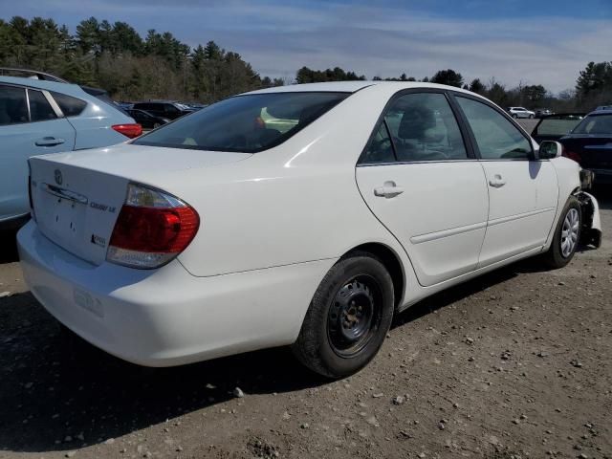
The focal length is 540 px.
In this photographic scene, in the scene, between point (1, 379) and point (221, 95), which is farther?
point (221, 95)

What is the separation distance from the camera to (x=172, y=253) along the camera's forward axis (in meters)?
2.16

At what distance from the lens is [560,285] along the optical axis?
4.50 metres

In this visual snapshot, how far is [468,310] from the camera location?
3928mm

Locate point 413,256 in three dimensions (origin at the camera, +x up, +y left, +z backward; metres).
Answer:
(-0.16, -0.62, -3.10)

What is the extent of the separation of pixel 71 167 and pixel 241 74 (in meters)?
75.3

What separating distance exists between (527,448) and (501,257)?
5.94 feet

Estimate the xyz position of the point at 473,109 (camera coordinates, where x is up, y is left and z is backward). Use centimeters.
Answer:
(86, -120, -386)

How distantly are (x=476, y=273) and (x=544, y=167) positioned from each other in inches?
47.9

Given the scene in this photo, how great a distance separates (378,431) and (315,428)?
290mm

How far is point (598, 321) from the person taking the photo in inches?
148

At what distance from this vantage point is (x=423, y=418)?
2584 mm

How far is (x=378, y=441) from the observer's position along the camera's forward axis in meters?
2.40

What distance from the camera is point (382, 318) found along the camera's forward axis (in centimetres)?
302

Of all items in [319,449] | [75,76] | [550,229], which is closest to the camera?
[319,449]

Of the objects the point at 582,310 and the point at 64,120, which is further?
the point at 64,120

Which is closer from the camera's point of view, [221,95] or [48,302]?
[48,302]

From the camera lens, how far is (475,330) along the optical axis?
3590 mm

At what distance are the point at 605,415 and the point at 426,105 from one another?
6.63 feet

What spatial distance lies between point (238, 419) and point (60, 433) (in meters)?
0.80

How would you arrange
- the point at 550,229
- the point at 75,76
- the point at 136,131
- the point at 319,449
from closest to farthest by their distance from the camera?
1. the point at 319,449
2. the point at 550,229
3. the point at 136,131
4. the point at 75,76

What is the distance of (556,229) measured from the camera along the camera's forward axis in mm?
4605

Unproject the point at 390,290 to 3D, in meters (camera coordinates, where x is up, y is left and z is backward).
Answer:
(-0.34, -0.47, -2.99)
